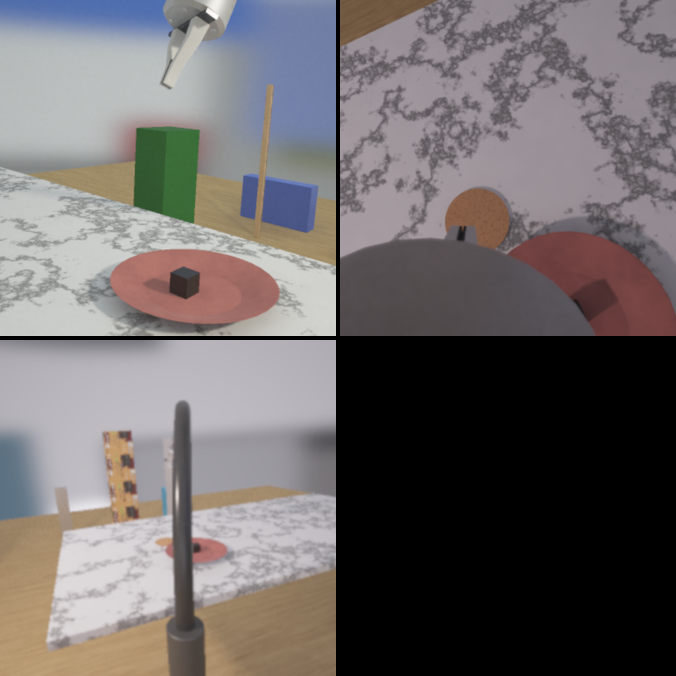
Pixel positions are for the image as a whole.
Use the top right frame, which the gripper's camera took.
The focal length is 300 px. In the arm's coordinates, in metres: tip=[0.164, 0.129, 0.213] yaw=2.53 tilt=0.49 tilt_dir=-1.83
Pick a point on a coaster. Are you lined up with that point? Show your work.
Coaster: at (480, 215)
Going straight down, the gripper lands at: (513, 248)
Offset right in the picture ~ -0.048 m
Offset up in the picture ~ 0.046 m
Picture right, in the arm's axes = (cos(yaw), sin(yaw)) = (cos(2.53), sin(2.53)) = (-0.819, 0.574)
Picture up, in the arm's axes = (-sin(yaw), cos(yaw)) = (-0.574, -0.819)
Move = offset right * picture right + offset up * picture up = -0.048 * (-0.819, 0.574) + 0.046 * (-0.574, -0.819) = (0.013, -0.065) m
Goal = tip + move = (0.164, 0.129) + (0.013, -0.065) = (0.177, 0.064) m
Length of the move = sqrt(0.013**2 + (-0.065)**2) = 0.066 m
Lined up (within 0.02 m)? 0.066 >= 0.02, so no
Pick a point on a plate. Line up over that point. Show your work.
Plate: at (609, 292)
Going straight down, the gripper lands at: (513, 248)
Offset right in the picture ~ 0.126 m
Offset up in the picture ~ -0.053 m
Picture right, in the arm's axes = (cos(yaw), sin(yaw)) = (cos(2.53), sin(2.53)) = (-0.819, 0.574)
Picture up, in the arm's axes = (-sin(yaw), cos(yaw)) = (-0.574, -0.819)
Move = offset right * picture right + offset up * picture up = 0.126 * (-0.819, 0.574) + (-0.053) * (-0.574, -0.819) = (-0.073, 0.116) m
Goal = tip + move = (0.164, 0.129) + (-0.073, 0.116) = (0.091, 0.245) m
Length of the move = sqrt((-0.073)**2 + 0.116**2) = 0.137 m
Lined up before the move (within 0.02 m)? 0.137 >= 0.02, so no
